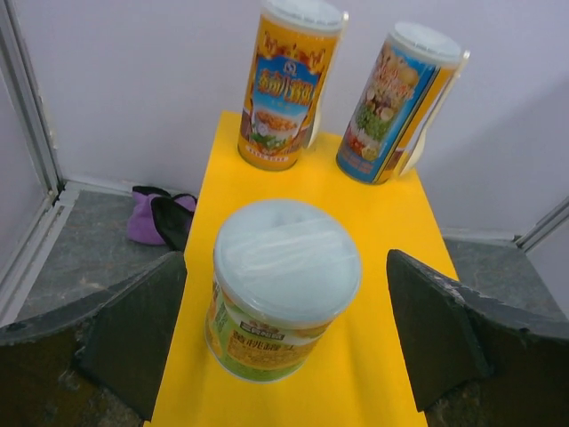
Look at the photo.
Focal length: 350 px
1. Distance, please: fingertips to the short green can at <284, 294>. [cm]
It measures 1.8 cm.
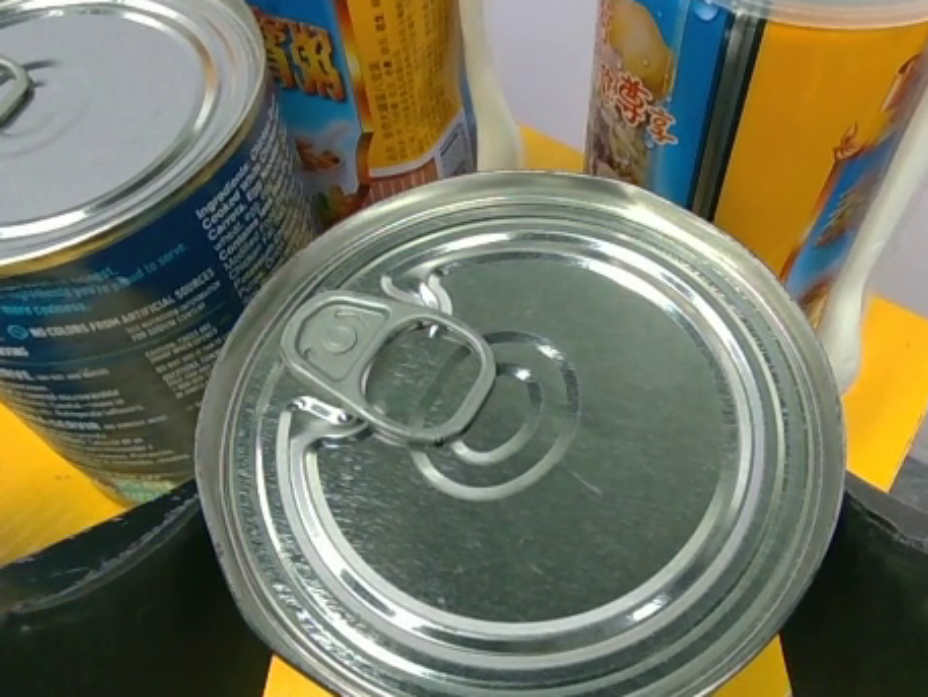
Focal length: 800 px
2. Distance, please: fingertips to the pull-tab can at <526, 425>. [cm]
It measures 4.3 cm.
